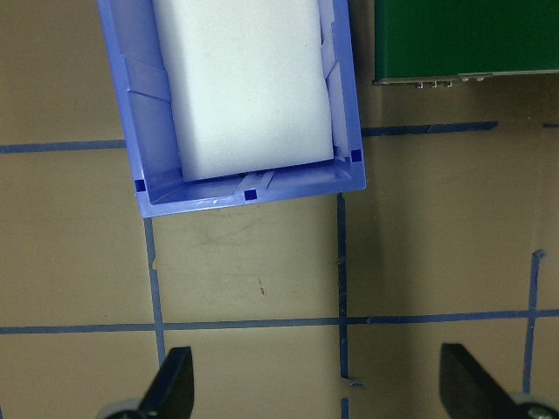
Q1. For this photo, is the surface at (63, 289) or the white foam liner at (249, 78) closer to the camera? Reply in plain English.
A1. The white foam liner at (249, 78) is the nearer one.

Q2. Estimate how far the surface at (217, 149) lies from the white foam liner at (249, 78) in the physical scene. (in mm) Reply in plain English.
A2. Estimated: 84mm.

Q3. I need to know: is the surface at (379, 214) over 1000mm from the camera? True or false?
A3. false

